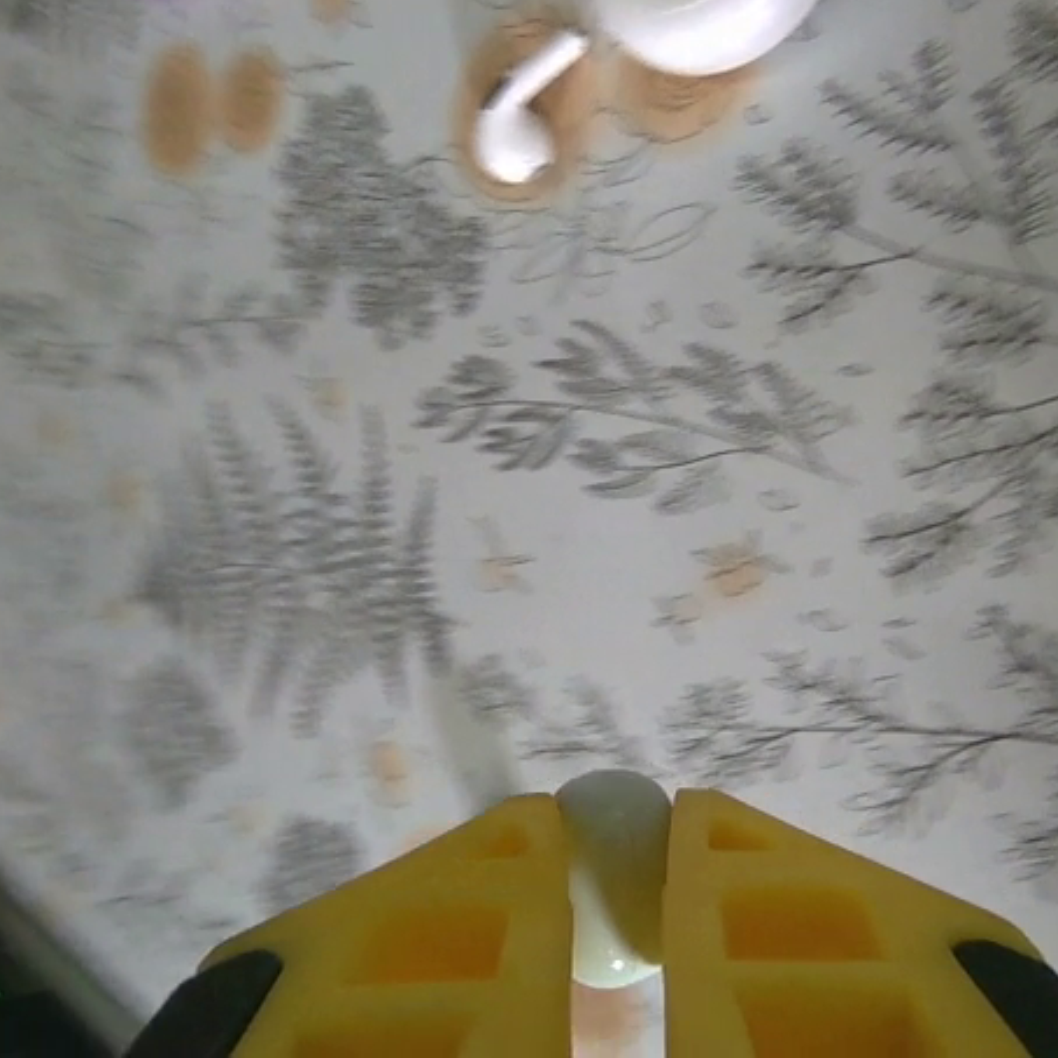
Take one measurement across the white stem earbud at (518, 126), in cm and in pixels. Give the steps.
Physical span ≈ 2.7 cm
Endpoints: (502, 179), (543, 48)
Span in the image = sqrt((543 - 502)^2 + (179 - 48)^2) = 137 px
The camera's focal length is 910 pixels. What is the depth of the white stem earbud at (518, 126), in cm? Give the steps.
Distance = focal length * physical span / span in the image = 910 * 2.7 / 137 = 17.9 cm
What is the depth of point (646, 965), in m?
0.086
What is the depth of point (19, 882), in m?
0.405
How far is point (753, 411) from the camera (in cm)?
17.1
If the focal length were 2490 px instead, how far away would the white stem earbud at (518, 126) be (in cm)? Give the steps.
Distance = focal length * physical span / span in the image = 2490 * 2.7 / 137 = 49.1 cm
